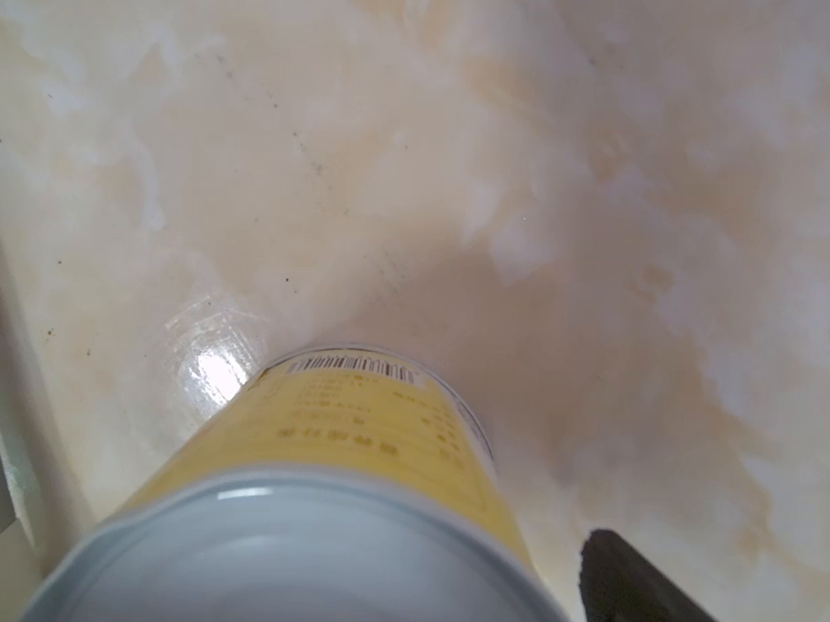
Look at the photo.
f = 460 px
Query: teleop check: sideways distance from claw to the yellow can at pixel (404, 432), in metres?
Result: right: 0.006 meters
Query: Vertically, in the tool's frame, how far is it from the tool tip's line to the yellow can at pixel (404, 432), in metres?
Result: up: 0.043 meters
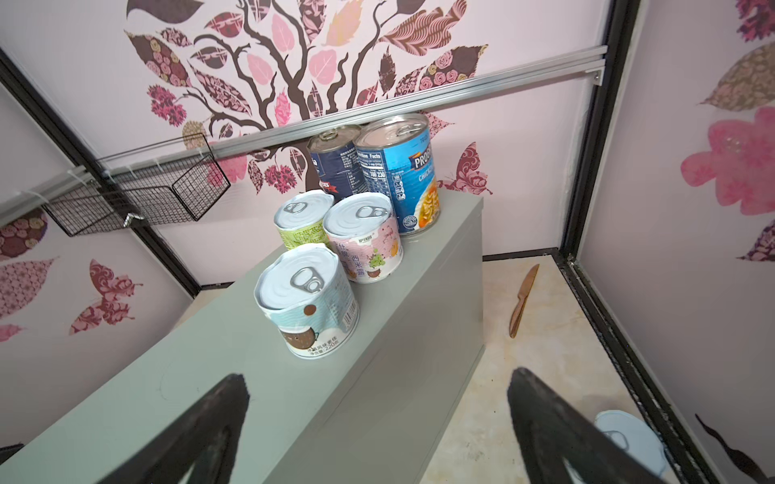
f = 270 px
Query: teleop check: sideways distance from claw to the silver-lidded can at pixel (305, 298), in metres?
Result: left: 0.053 meters
